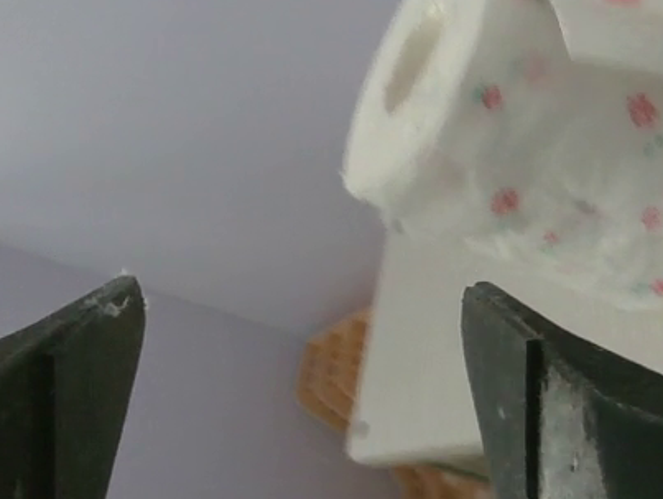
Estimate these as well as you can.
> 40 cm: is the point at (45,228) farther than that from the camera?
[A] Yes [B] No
A
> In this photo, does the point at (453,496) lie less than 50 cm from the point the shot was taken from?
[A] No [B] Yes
A
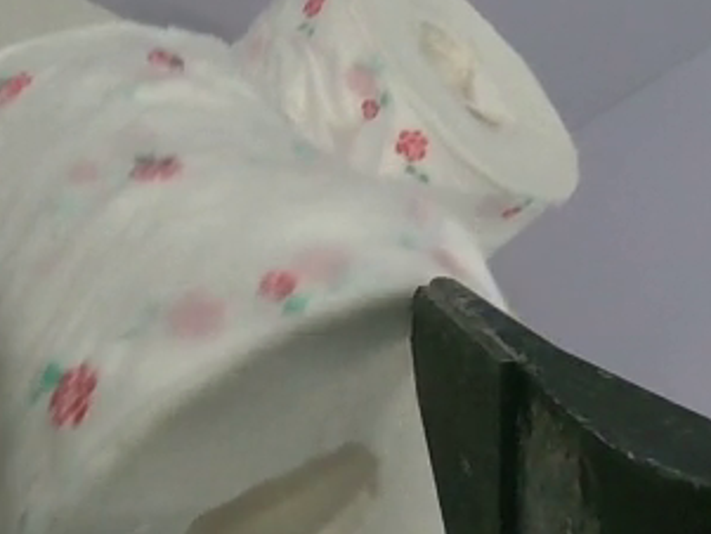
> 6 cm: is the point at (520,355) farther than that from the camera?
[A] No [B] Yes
B
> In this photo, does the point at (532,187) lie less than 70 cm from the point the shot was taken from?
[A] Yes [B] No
A
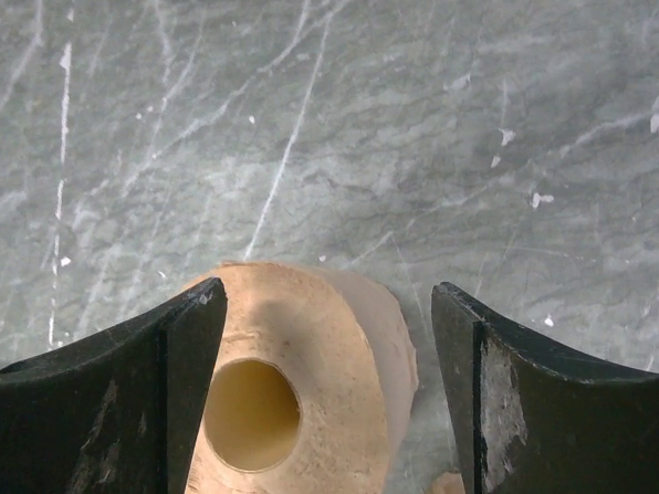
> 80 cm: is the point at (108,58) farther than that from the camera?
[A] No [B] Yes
A
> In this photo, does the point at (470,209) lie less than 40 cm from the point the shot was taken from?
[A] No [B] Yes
B
